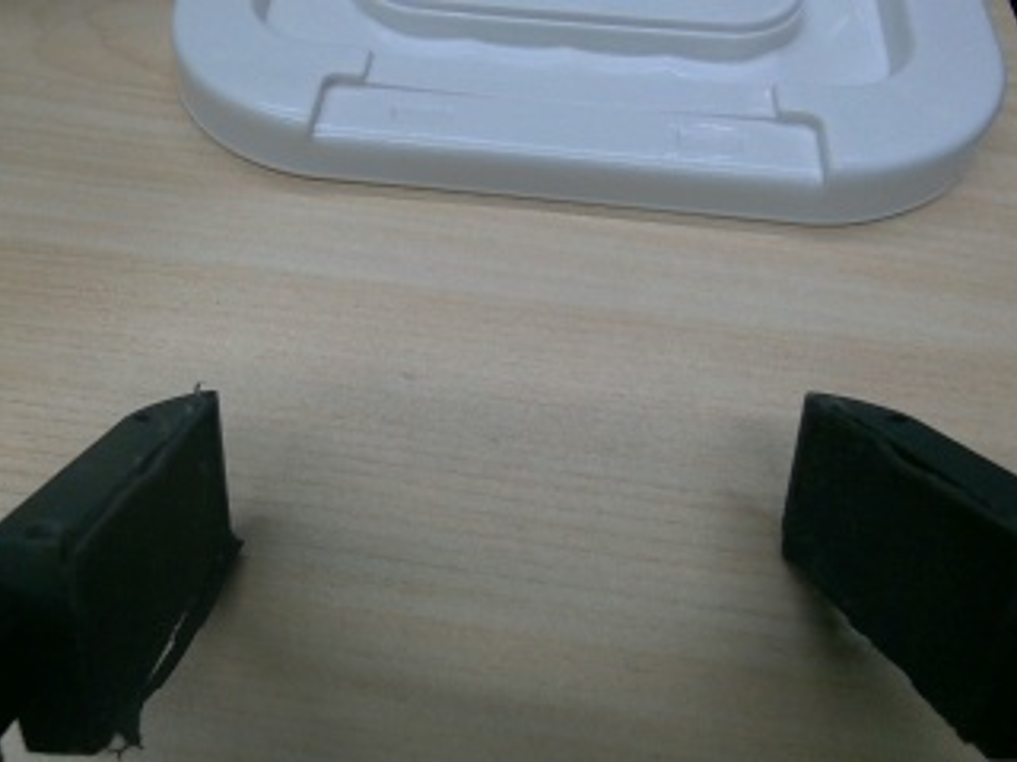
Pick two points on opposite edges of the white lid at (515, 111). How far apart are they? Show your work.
Physical span ≈ 15.1 cm
Edge pixels: (192, 111), (996, 111)
Span in the image = 996 - 192 = 804 px
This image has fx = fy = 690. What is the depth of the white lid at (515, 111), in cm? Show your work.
Distance = focal length * physical span / span in the image = 690 * 15.1 / 804 = 13.0 cm
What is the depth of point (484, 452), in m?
0.107
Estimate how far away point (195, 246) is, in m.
0.127
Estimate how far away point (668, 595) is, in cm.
9.6
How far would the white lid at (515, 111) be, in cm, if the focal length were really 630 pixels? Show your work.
Distance = focal length * physical span / span in the image = 630 * 15.1 / 804 = 11.8 cm
